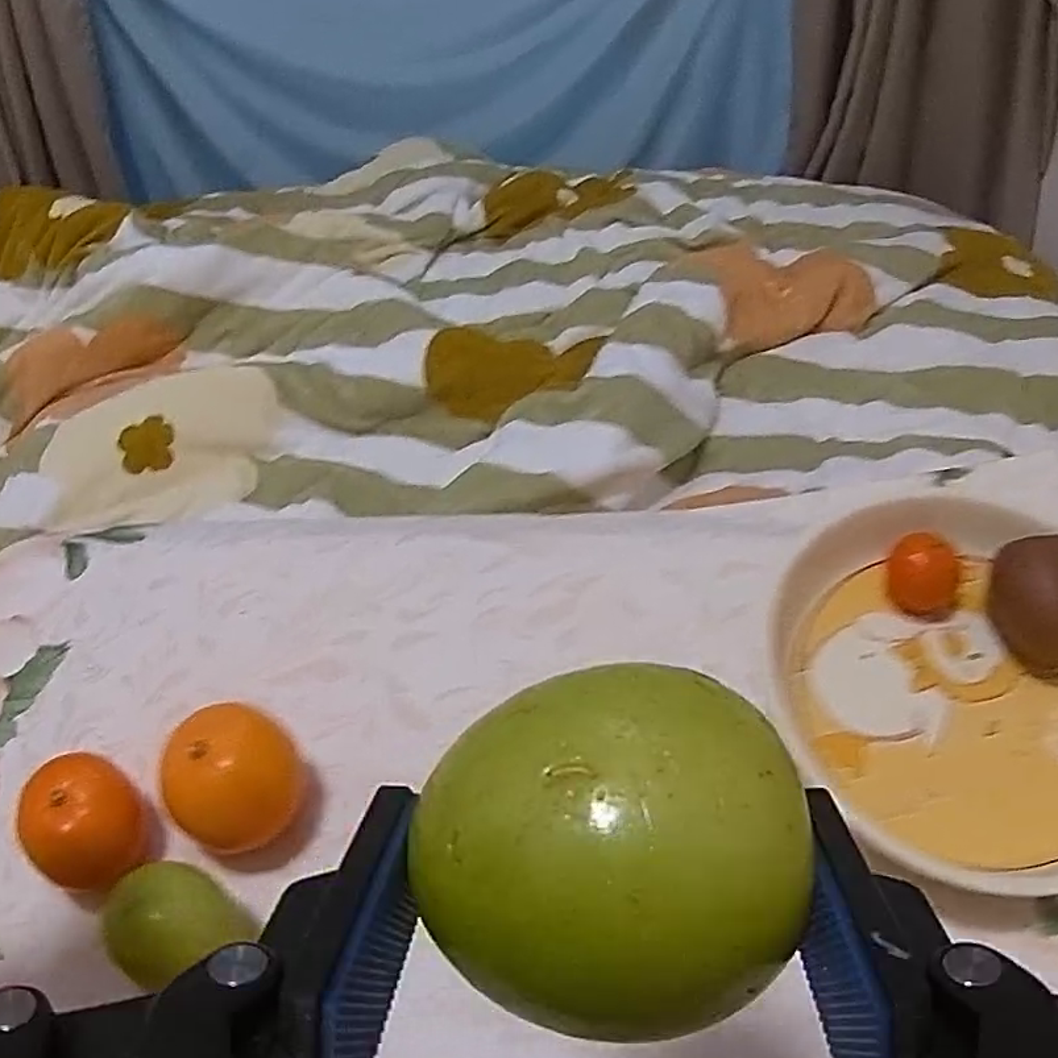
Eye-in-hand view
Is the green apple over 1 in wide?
Yep
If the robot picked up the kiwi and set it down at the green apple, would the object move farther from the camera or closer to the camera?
Closer
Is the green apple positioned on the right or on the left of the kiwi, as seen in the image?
Left
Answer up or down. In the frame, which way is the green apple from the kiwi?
Down
